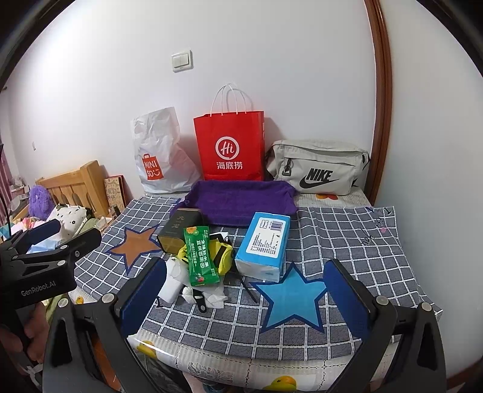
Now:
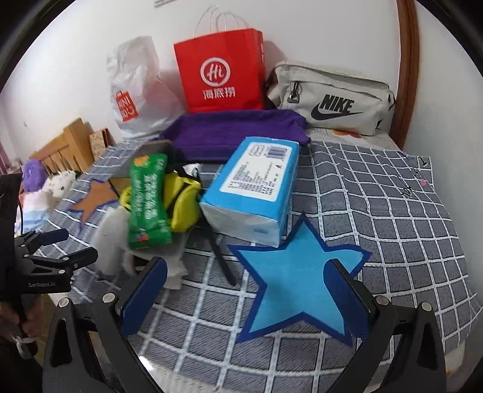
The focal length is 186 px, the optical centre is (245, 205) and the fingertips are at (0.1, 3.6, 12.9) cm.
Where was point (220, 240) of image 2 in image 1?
[244, 279]
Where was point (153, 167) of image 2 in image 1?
[201, 235]
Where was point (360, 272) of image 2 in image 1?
[326, 294]
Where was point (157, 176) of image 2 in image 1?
[205, 241]
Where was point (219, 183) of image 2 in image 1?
[245, 247]
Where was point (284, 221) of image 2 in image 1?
[281, 267]
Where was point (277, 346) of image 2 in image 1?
[282, 332]
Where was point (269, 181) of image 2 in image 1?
[273, 246]
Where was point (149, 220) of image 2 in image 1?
[203, 268]
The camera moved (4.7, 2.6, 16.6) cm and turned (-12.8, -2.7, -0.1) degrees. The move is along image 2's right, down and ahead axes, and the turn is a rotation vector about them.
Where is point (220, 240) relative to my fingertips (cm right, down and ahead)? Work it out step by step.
Match in image 1: (244, 279)
Lens distortion: small
Corrected for the turn = (244, 279) rotated by (12.8, 2.7, 0.1) degrees = (253, 234)
Disparity in x = 253 − 220 = 33 px
Pixels from centre = 253 − 245 = 8 px
Depth = (focal length × move right − pixels from centre × move ahead) / disparity = (186 × 4.7 − 8 × 16.6) / 33 = (874.2 − 132.8) / 33 = 741.4 / 33 = 22.5 cm
Right of the camera = (x − centre x) × depth / focal length = (220 − 245) × 22.5 / 186 = -3.0 cm
Down from the camera = (y − centre y) × depth / focal length = (240 − 205) × 22.5 / 186 = 4.2 cm
Offset = (right, down, depth) − fingertips = (-3.0, 4.2, 22.5) − (0.1, 3.6, 12.9) = (-3.1, 0.6, 9.6) cm
Between the fingers? no
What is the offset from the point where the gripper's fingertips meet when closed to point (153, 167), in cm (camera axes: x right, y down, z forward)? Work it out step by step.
Match in image 1: (201, 235)
Lens distortion: too large to triangulate
Depth by eye ≈ 21.6 cm
Right of the camera ≈ -11.9 cm
Down from the camera ≈ -5.0 cm
Offset = (right, down, depth) − fingertips = (-11.9, -5.0, 21.6) − (0.1, 3.6, 12.9) = (-12.0, -8.6, 8.7) cm
Between the fingers? no
